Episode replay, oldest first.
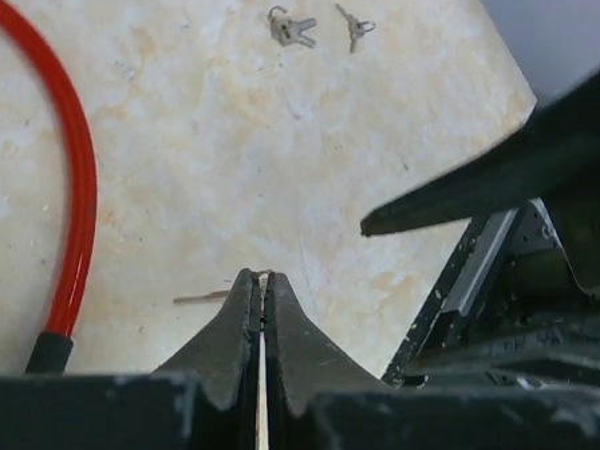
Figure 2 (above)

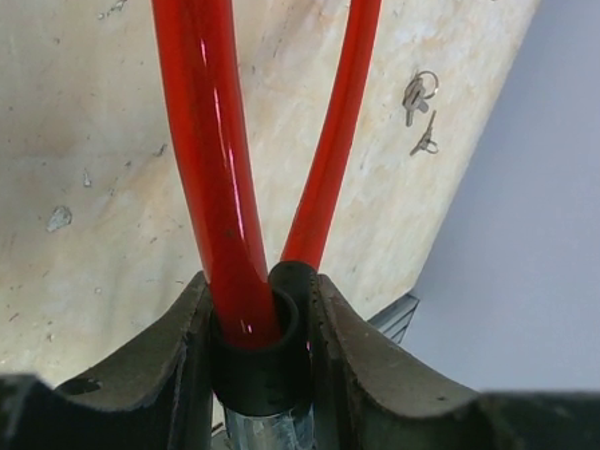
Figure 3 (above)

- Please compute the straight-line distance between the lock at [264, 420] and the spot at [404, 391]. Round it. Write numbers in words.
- Six centimetres
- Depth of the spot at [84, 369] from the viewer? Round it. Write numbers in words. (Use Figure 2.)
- Twenty-five centimetres
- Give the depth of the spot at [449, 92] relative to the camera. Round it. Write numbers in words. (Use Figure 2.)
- Fifty-two centimetres
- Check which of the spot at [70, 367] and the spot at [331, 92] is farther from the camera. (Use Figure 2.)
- The spot at [331, 92]
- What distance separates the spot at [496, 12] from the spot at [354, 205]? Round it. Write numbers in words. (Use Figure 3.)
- Twenty-four centimetres
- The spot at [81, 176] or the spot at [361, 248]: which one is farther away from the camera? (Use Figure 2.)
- The spot at [361, 248]
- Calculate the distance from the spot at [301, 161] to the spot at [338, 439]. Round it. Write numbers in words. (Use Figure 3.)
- Twenty-one centimetres
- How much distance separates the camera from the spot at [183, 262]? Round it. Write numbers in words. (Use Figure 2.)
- Thirty centimetres
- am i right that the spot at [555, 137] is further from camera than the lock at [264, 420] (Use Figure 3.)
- Yes
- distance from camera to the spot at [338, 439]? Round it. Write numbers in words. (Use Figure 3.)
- Eight centimetres
